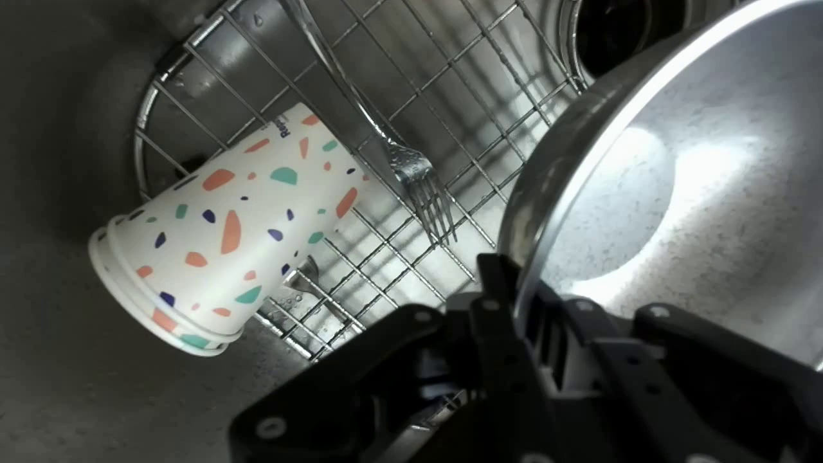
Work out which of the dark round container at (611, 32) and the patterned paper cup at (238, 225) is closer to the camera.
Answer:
The patterned paper cup
